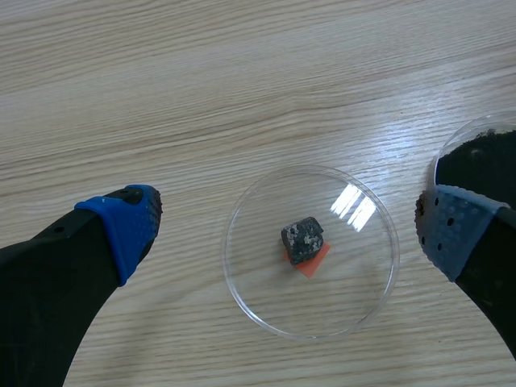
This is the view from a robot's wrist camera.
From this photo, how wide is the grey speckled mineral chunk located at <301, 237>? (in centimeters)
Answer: 2.0 cm
